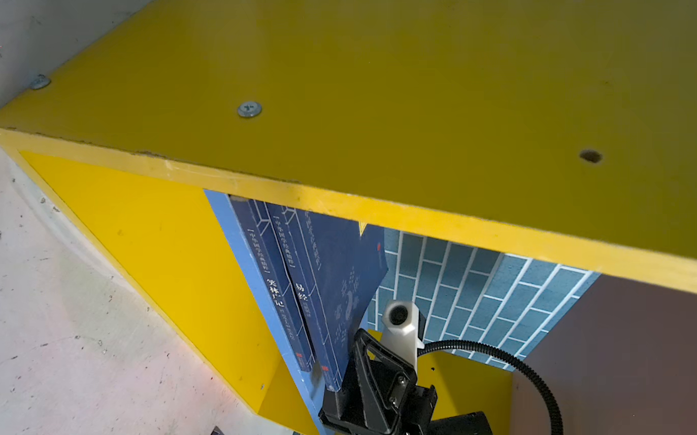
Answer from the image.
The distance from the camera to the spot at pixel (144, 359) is 29.2 cm.
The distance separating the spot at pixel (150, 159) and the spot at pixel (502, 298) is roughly 64.3 cm.
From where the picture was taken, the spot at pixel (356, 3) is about 22.2 cm away.
